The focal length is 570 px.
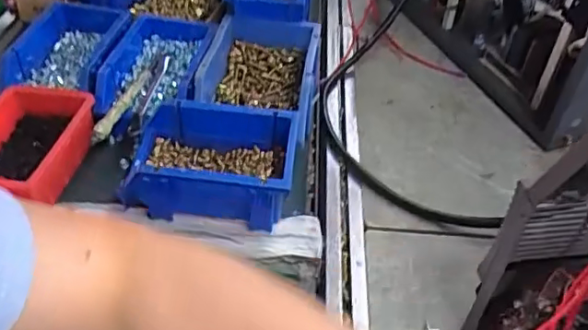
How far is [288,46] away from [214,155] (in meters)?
0.19

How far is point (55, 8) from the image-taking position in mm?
709

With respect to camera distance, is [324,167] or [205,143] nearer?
[205,143]

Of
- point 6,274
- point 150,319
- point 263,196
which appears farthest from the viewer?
point 263,196

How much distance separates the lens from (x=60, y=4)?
0.71 meters

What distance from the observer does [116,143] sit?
2.058 ft

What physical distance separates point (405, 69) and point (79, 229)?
60.5 centimetres

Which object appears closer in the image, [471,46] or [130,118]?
[130,118]

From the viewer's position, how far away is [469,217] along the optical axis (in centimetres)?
59.5

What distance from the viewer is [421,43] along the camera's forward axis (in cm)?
85.6

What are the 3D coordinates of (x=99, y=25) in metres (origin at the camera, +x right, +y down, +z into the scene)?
(-0.245, -0.177, 0.719)

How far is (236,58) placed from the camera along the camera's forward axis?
69.9 cm

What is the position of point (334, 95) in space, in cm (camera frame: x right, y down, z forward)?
(5.4, -9.3, 76.1)

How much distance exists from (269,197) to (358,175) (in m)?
0.18

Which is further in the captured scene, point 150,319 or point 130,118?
point 130,118

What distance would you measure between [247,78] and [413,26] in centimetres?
33.8

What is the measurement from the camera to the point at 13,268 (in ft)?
0.82

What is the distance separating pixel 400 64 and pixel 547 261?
43.2 centimetres

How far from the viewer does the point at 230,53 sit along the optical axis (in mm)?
700

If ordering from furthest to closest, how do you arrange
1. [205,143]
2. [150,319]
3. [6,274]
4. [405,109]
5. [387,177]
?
[405,109] → [387,177] → [205,143] → [150,319] → [6,274]

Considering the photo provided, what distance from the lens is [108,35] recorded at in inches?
27.60

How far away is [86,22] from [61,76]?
0.09 meters

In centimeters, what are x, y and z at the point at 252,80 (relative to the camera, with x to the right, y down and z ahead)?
(-5.0, -10.3, 69.3)
